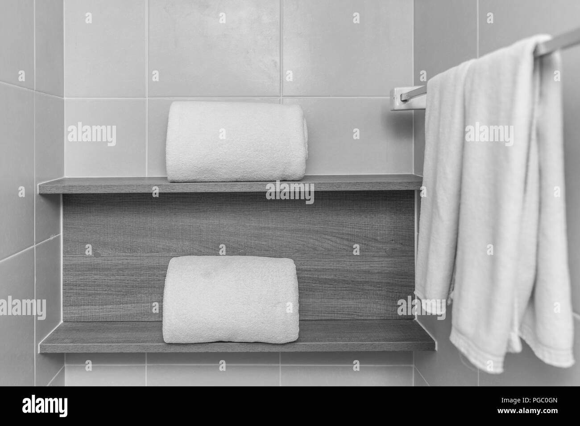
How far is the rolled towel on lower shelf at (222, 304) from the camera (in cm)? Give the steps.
Opposite edges: (162, 299), (298, 299)
Physical span ≈ 27.0 cm
Span in pixels = 298 - 162 = 136 px
Focal length ≈ 490 px
Distance = focal length * physical span / span in pixels = 490 * 27.0 / 136 = 97.3 cm
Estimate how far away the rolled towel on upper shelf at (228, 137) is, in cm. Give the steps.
Opposite edges: (166, 141), (307, 141)
Physical span ≈ 27.7 cm
Span in pixels = 307 - 166 = 141 px
Distance = focal length * physical span / span in pixels = 490 * 27.7 / 141 = 96.3 cm
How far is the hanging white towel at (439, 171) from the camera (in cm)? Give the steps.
Opposite edges: (449, 69), (431, 314)
Physical span ≈ 35.2 cm
Span in pixels = sqrt((449 - 431)^2 + (314 - 69)^2) = 246 px
Distance = focal length * physical span / span in pixels = 490 * 35.2 / 246 = 70.1 cm
